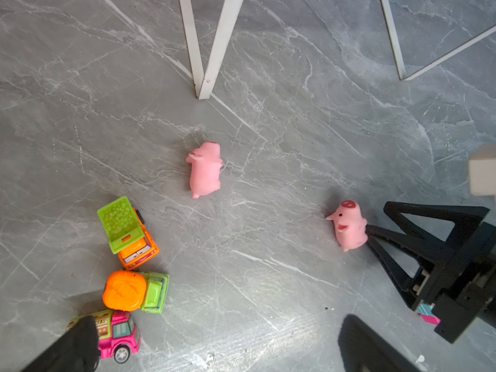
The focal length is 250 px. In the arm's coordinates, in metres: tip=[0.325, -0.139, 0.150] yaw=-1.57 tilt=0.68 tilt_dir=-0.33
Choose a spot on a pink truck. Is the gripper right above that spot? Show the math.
Pink truck: pixel (118, 333)
Where the gripper would land: (179, 276)
Gap right in the image ≈ -0.048 m
Gap up in the image ≈ -0.033 m
Image right, in the arm's axes = (cos(yaw), sin(yaw)) = (cos(-1.57), sin(-1.57)) = (0.001, -1.000)
Image up, in the arm's axes = (-sin(yaw), cos(yaw)) = (1.000, 0.001)
Move = gap right × image right + gap up × image up = -0.048 × (0.001, -1.000) + (-0.033) × (1.000, 0.001) = (-0.033, 0.048) m
Target = tip + move = (0.325, -0.139) + (-0.033, 0.048) = (0.292, -0.091) m
Length of the move = √((-0.033)² + 0.048²) = 0.058 m
Lined up (within 0.02 m)? 0.058 ≥ 0.02, so no
